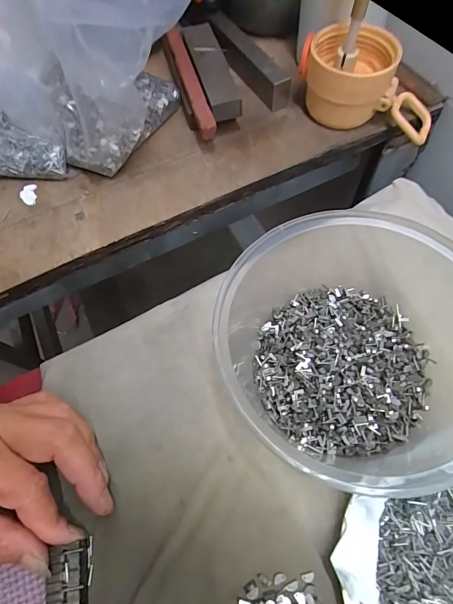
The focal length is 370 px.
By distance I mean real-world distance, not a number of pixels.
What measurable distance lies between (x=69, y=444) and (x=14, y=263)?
137mm

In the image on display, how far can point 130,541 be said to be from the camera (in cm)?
20.2

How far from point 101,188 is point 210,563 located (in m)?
0.259

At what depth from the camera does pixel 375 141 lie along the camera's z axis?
30.3cm

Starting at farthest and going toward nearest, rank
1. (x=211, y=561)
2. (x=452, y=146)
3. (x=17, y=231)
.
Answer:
(x=452, y=146) → (x=17, y=231) → (x=211, y=561)

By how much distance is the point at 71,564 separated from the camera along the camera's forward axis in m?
0.191

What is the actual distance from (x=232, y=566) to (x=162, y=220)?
0.216 m

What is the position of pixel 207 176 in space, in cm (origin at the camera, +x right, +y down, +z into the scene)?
(-1.5, -9.7, 28.9)

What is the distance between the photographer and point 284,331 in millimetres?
240

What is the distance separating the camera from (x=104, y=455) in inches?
8.75

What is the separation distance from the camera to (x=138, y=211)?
276 mm

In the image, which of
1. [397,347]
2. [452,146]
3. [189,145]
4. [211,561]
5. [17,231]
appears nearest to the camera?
[211,561]

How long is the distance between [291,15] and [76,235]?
0.268 meters

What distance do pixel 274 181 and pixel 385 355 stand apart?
6.07 inches

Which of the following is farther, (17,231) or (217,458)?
(17,231)

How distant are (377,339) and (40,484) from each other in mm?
200

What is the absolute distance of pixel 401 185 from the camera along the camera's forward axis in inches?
12.11

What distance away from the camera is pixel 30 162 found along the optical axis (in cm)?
28.2

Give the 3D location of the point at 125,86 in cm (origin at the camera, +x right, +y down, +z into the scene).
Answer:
(-6.7, -14.2, 24.7)

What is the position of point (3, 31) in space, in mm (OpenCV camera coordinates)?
(-158, -192, 266)

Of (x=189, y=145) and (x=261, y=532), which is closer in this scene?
(x=261, y=532)

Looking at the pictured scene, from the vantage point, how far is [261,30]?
347 mm

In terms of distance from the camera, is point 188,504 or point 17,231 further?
point 17,231
